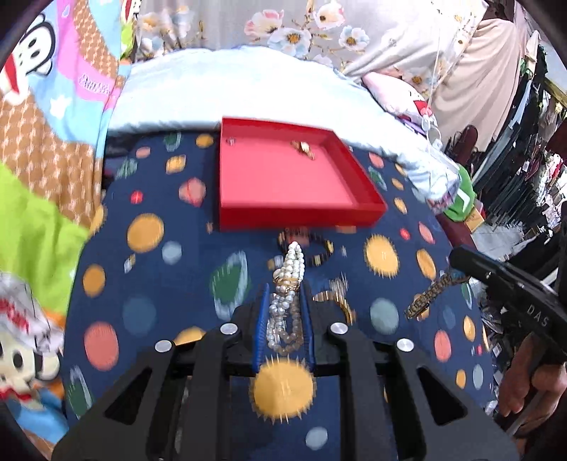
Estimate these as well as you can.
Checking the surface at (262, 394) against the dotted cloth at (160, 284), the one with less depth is the surface at (262, 394).
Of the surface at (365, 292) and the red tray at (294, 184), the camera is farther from the red tray at (294, 184).
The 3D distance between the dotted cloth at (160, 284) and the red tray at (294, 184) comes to 25.5 cm.
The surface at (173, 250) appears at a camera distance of 23.4 cm.
